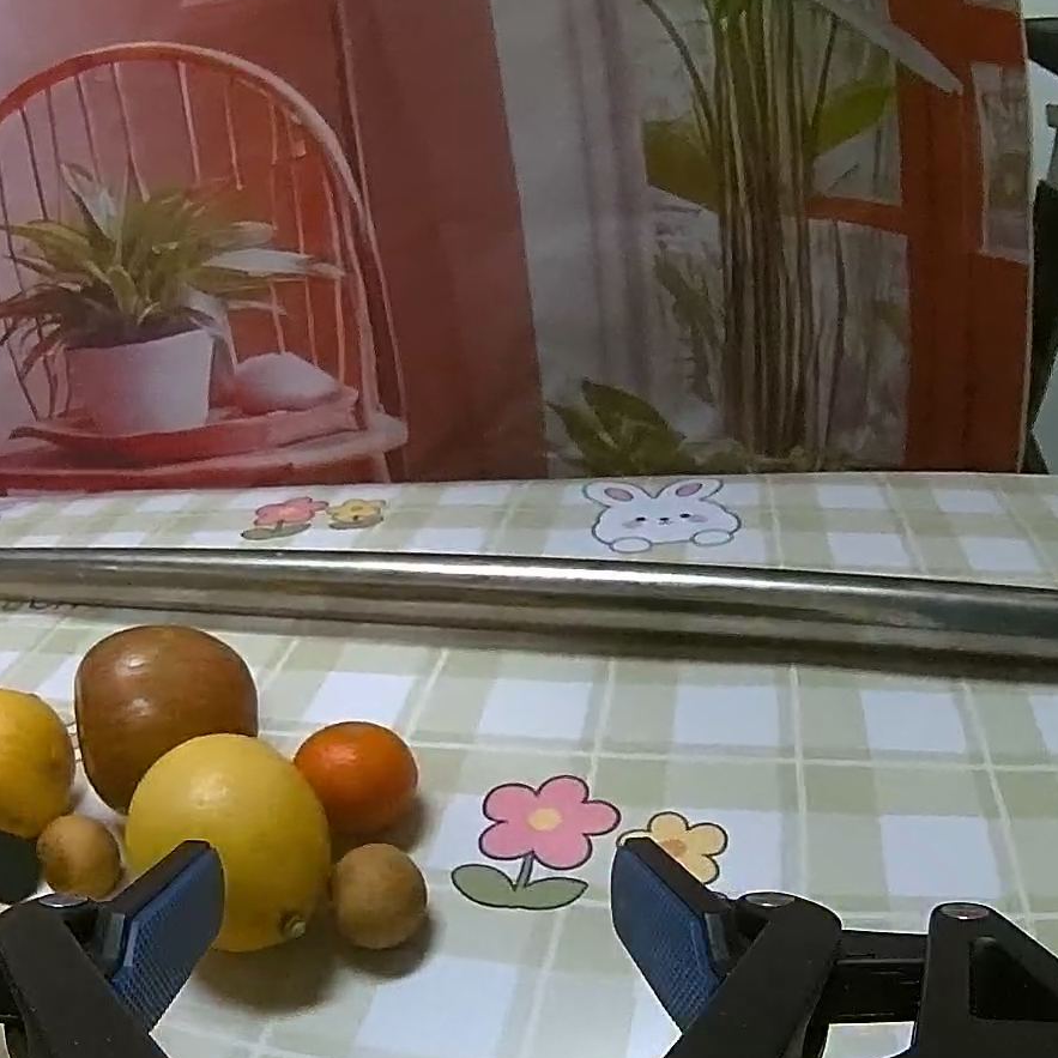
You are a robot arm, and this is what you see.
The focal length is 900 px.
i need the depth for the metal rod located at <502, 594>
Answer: about 34.6 centimetres
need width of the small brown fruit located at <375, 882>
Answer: about 2.5 centimetres
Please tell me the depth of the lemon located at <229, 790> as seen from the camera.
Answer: about 22.6 centimetres
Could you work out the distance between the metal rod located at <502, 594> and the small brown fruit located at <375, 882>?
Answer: about 14.8 centimetres
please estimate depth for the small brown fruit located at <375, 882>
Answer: about 23.0 centimetres
